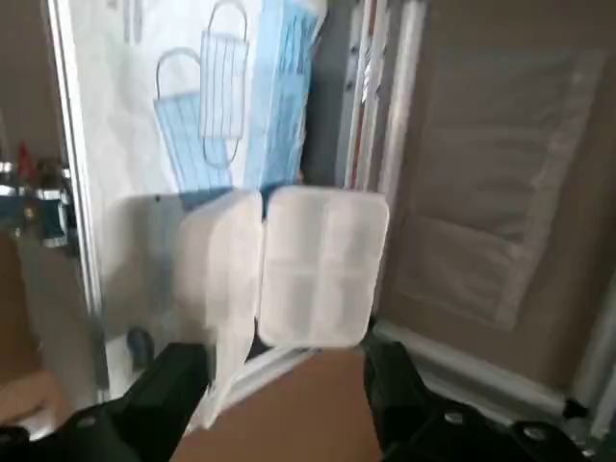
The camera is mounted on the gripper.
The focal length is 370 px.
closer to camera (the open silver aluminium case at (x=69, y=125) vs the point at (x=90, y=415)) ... The point at (x=90, y=415)
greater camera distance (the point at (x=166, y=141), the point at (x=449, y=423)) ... The point at (x=166, y=141)
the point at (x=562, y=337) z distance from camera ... 8.4 in
